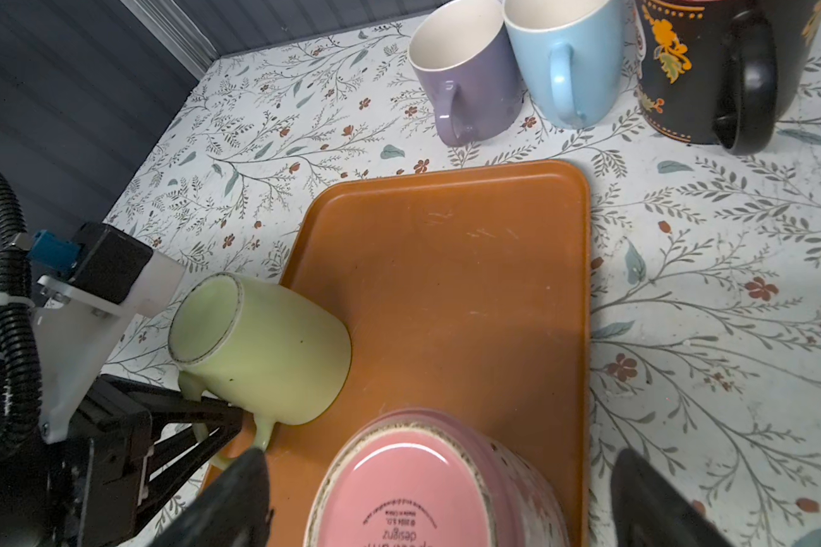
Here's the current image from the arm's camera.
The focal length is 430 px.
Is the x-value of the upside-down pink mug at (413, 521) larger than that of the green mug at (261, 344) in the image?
yes
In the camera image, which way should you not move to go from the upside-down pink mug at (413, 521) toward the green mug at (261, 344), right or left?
right
